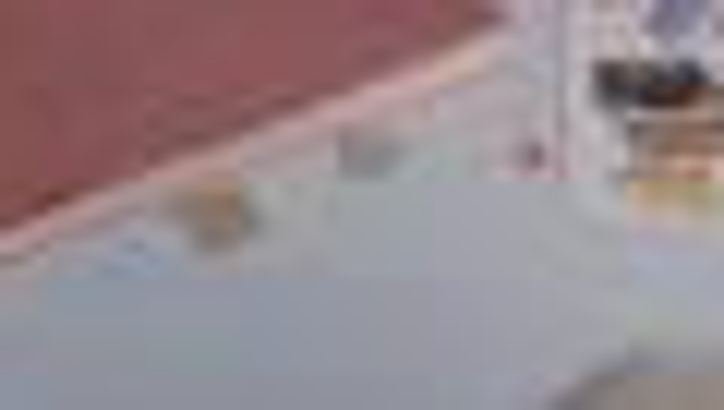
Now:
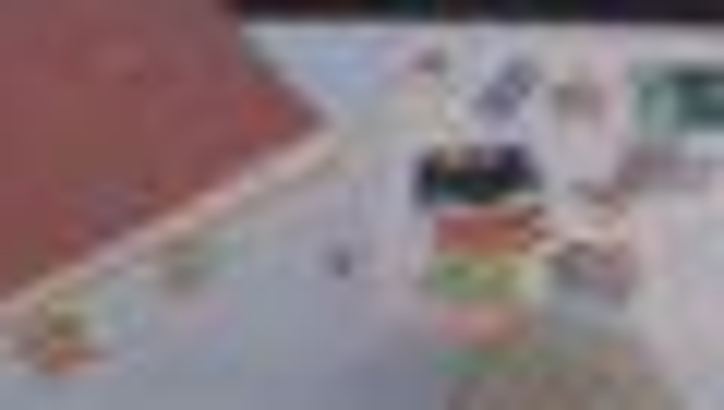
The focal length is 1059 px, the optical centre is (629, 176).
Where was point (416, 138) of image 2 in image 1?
[591, 47]
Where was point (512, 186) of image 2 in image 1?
[694, 97]
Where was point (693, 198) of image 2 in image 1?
out of view
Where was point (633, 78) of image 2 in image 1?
out of view
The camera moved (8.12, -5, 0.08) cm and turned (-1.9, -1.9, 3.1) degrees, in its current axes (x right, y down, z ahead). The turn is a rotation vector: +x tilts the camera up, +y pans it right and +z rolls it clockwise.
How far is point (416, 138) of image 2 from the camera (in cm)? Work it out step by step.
Match in image 1: (591, 47)
Lens distortion: small
Corrected for the turn = (591, 47) rotated by (1.9, 1.9, -3.1) degrees = (618, 13)
Parallax in x = 618 - 416 = 202 px
Pixels from centre = 618 - 629 = -11 px
Depth = (focal length * move right - pixels from centre * move ahead) / parallax = (1059 * 8.12 - (-11) * 0.08) / 202 = (8599.08 - (-0.88)) / 202 = 8599.96 / 202 = 42.6 cm
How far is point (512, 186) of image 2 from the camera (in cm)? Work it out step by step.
Match in image 1: (694, 97)
Lens distortion: small
Corrected for the turn = (694, 97) rotated by (1.9, 1.9, -3.1) degrees = (724, 57)
Parallax in x = 724 - 512 = 212 px
Pixels from centre = 724 - 629 = 95 px
Depth = (focal length * move right - pixels from centre * move ahead) / parallax = (1059 * 8.12 - 95 * 0.08) / 212 = (8599.08 - 7.6) / 212 = 8591.48 / 212 = 40.5 cm
